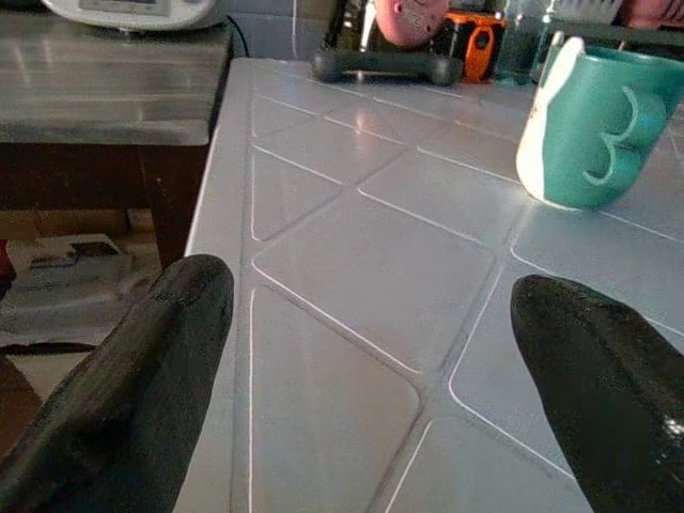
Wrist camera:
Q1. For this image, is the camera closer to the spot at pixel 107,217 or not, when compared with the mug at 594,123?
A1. no

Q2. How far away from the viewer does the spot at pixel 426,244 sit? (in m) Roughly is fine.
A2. 0.24 m

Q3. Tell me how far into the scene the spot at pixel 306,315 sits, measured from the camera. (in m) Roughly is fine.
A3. 0.18 m

